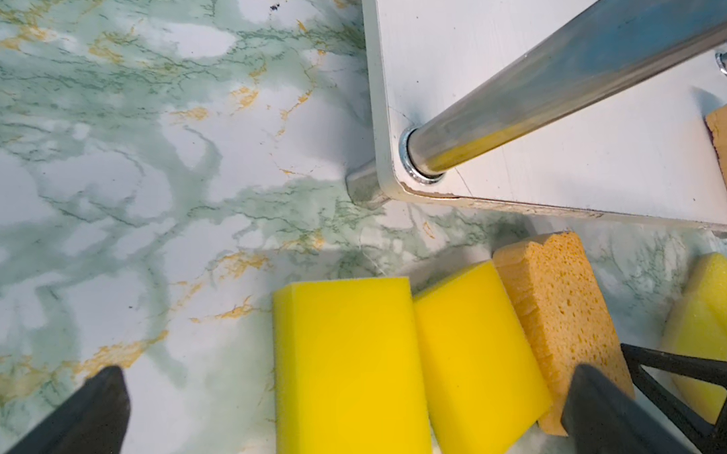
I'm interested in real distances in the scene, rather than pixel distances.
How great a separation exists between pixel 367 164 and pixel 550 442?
0.210 metres

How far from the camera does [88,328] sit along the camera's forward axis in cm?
20.5

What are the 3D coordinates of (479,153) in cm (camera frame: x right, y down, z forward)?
(5.3, -3.3, 20.5)

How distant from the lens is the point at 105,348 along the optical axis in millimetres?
207

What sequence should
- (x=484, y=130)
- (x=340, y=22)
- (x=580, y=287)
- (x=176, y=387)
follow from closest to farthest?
(x=484, y=130) → (x=176, y=387) → (x=340, y=22) → (x=580, y=287)

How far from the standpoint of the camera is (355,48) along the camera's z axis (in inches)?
12.48

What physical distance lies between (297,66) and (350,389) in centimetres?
18.3

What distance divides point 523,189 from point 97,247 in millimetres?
231

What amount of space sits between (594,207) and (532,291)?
0.066 m

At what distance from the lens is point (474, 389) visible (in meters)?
0.278

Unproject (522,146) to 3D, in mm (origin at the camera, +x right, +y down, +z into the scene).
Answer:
(100, -49, 285)

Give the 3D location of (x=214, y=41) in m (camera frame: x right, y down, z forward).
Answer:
(-0.092, -0.108, 0.260)

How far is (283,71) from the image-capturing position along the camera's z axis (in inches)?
11.09

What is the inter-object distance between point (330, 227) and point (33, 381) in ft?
0.507

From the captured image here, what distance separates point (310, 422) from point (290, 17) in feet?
0.750

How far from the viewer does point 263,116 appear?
26.8 cm

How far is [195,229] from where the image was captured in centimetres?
23.6

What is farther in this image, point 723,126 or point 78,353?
point 723,126

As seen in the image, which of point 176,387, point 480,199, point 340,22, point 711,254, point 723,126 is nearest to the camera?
point 176,387

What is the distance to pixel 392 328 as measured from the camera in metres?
0.253

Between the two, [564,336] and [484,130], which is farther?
[564,336]

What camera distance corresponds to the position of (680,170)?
381 millimetres

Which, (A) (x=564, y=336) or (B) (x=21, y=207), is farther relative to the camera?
(A) (x=564, y=336)
